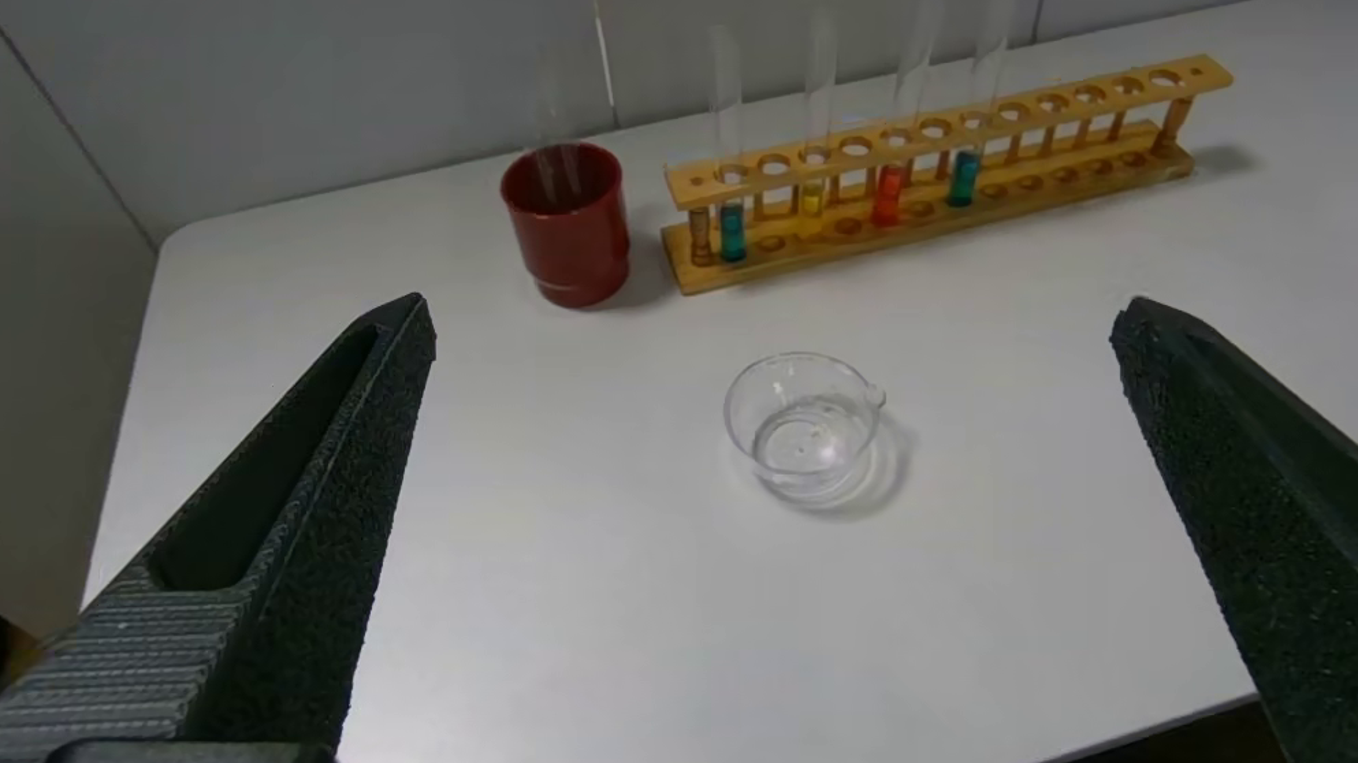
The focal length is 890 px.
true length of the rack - 398 millimeters.
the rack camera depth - 647 millimeters.
